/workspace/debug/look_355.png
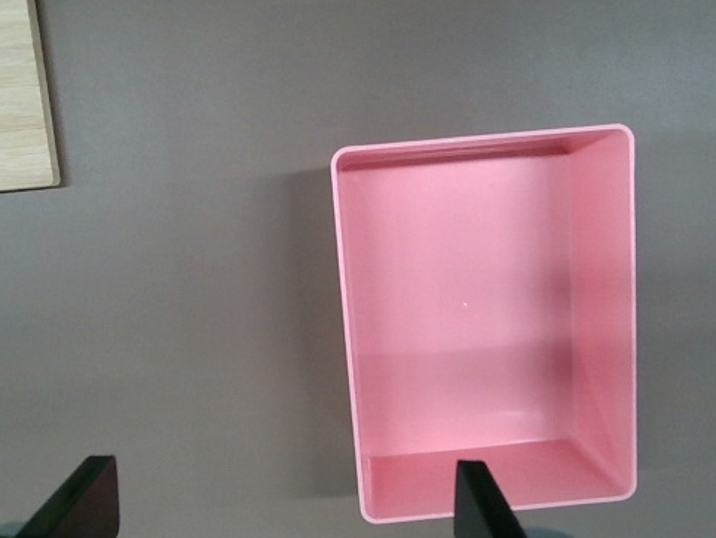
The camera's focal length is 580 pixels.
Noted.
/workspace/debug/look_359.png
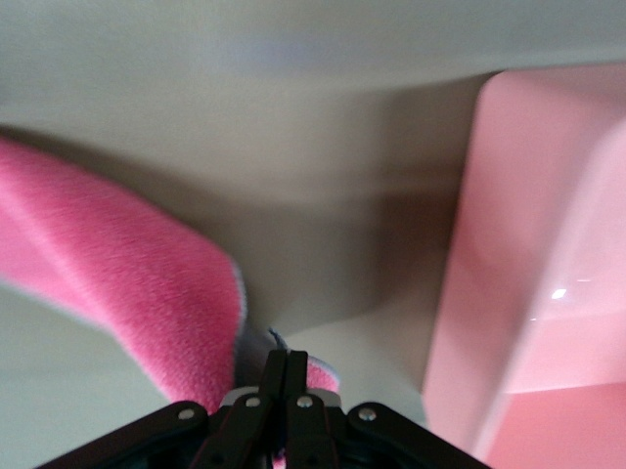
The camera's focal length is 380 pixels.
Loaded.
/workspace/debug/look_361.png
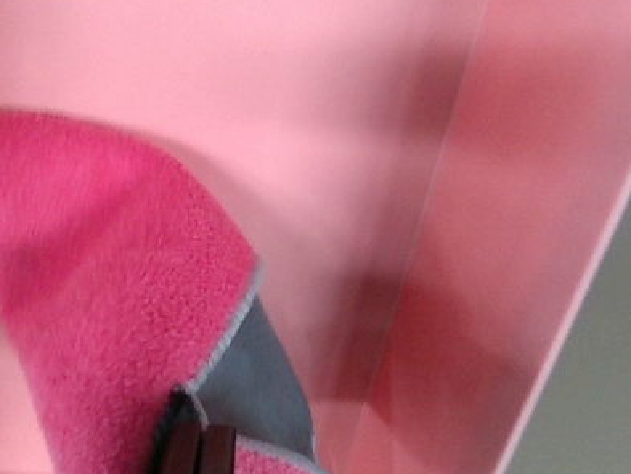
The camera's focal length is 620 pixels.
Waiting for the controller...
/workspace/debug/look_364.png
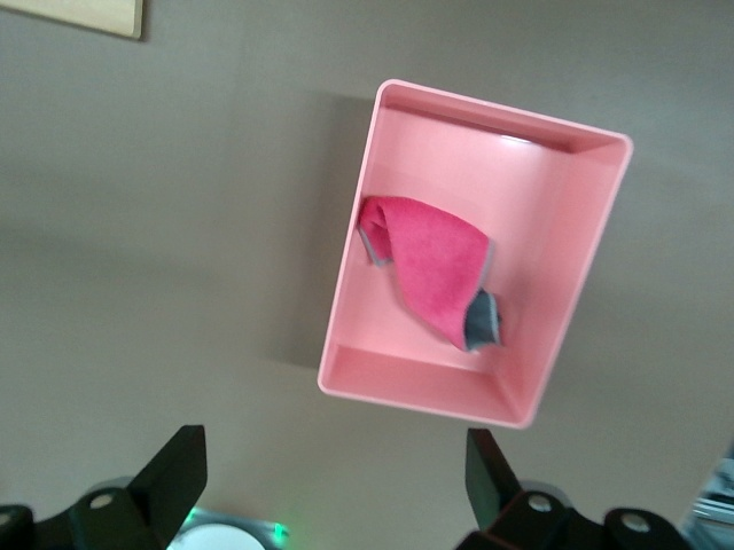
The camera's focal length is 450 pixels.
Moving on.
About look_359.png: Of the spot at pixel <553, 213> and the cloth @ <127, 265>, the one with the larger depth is the cloth @ <127, 265>.
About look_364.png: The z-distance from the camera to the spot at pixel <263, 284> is 54.9 cm.
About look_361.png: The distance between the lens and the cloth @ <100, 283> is 18.4 cm.
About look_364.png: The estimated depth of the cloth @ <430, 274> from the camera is 50.8 cm.
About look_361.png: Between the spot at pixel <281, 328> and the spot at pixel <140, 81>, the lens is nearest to the spot at pixel <140, 81>.
